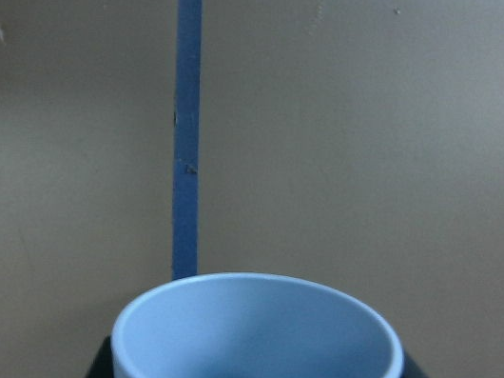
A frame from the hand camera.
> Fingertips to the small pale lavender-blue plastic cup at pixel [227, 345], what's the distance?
17 mm
